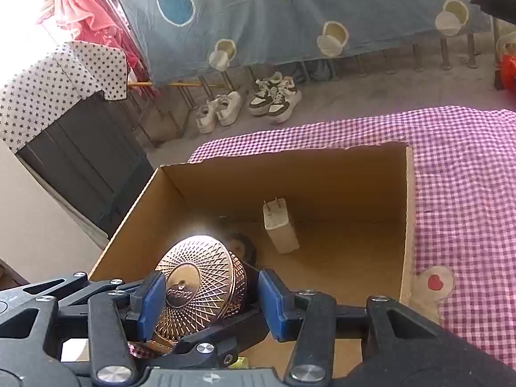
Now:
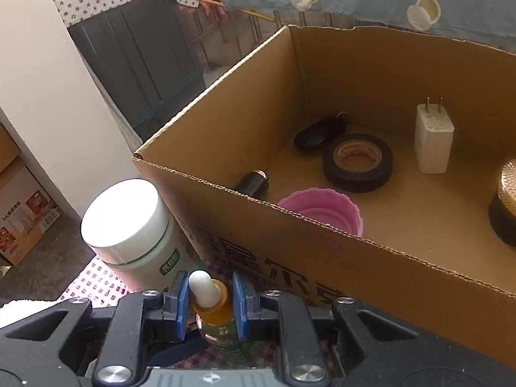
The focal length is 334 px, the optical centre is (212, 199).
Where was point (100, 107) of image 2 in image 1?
[62, 217]
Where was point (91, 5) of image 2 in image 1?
[31, 127]
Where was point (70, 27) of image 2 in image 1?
[18, 152]
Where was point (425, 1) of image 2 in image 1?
[330, 27]
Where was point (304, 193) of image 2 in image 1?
hidden
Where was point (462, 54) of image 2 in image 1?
[283, 161]
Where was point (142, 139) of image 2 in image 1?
[107, 232]
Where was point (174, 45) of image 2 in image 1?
[113, 140]
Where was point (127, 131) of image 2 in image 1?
[91, 230]
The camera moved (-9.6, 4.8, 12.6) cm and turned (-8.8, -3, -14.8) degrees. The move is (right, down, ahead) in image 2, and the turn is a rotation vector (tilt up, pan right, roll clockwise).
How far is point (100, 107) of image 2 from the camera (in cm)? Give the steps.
Match in image 1: (62, 217)
Lens distortion: too large to triangulate
Estimated depth ≈ 91.5 cm
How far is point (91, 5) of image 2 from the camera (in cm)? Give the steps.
Match in image 1: (31, 127)
Lens distortion: too large to triangulate
Estimated depth ≈ 82.6 cm
